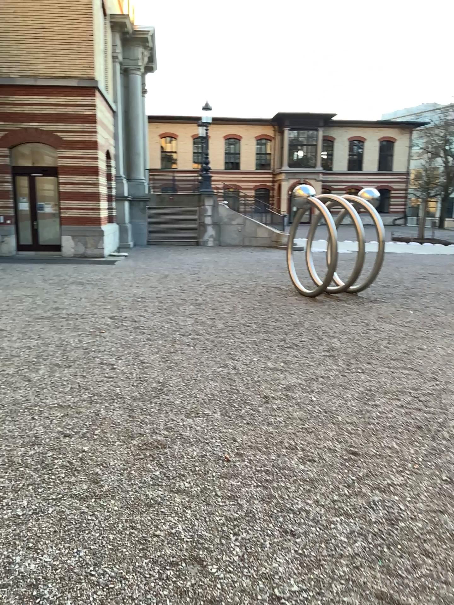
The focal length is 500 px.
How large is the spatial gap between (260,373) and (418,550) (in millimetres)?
2588

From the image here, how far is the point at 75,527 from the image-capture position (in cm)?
259

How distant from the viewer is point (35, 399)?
420 centimetres

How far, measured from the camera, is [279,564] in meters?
2.38

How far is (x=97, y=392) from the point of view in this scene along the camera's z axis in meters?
4.41

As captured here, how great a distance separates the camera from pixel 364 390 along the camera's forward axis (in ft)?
15.3

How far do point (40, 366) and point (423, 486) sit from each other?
361 cm

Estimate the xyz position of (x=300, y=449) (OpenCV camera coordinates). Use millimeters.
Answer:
(520, 1073, 3514)

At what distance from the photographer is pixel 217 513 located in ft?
9.01

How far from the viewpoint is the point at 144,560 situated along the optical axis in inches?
93.6

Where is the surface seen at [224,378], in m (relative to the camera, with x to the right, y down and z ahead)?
(-0.01, 0.79, 4.82)

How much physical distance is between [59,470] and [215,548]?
46.7 inches

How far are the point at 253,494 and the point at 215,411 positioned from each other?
3.96ft

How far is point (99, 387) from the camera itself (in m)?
4.52

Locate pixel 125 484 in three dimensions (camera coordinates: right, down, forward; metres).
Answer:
(-0.60, 1.13, 2.99)

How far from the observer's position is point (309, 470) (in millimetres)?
3230

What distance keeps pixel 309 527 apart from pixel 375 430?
1.39 metres
